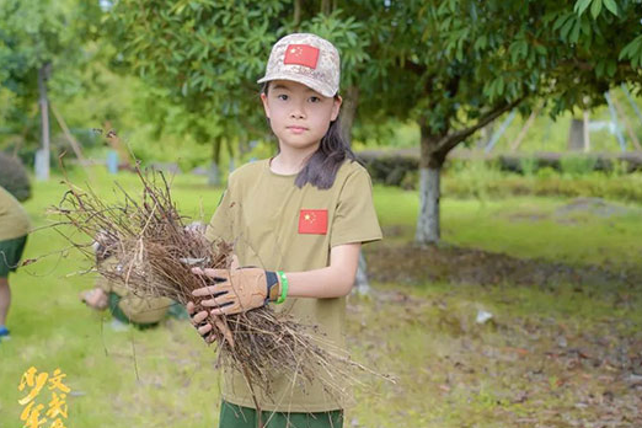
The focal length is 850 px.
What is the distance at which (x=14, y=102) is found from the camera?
20179 millimetres

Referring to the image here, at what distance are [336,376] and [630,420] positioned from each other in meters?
3.21

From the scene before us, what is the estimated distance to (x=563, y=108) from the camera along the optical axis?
20.4ft

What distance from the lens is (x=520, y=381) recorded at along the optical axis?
5.67 meters

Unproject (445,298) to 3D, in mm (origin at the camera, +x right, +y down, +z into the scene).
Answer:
(1192, 804, 8101)

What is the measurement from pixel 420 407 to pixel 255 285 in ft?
10.6

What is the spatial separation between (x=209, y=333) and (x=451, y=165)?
1995cm

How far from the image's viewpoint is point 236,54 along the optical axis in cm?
688

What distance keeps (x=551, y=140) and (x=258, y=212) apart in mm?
28209

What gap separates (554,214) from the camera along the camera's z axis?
15.5 meters

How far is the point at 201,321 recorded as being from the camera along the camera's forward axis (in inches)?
88.1

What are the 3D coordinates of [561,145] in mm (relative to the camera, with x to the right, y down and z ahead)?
(8220, -2334, 29012)

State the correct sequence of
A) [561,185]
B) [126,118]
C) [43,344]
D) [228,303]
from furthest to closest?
[126,118], [561,185], [43,344], [228,303]

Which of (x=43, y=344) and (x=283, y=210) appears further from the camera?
(x=43, y=344)

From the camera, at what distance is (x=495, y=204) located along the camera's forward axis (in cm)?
1775

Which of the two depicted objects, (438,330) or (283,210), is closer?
(283,210)

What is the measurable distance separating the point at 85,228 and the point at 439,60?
5983 millimetres

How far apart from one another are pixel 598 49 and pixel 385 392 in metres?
2.57

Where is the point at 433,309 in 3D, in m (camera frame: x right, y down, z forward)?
(0.99, 0.84, 7.46)

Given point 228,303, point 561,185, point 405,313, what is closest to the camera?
point 228,303

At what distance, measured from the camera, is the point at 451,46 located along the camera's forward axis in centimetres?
568

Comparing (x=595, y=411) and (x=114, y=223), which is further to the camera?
(x=595, y=411)

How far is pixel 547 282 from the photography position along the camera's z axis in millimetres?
9250
